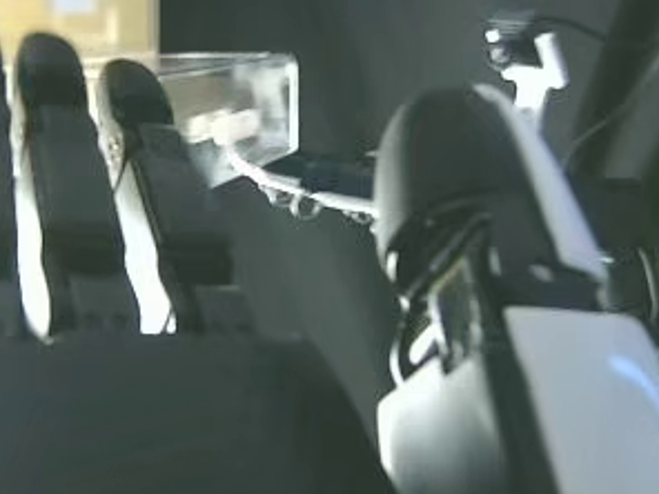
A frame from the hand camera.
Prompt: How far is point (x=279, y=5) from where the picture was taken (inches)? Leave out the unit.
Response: 41.1

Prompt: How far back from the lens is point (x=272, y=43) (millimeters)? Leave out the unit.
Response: 1066

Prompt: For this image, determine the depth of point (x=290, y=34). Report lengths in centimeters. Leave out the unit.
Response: 105.4

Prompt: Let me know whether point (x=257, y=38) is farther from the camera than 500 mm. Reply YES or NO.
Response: YES

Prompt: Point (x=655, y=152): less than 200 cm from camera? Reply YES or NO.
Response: YES

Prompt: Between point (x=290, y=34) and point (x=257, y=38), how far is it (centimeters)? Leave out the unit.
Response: 5.3

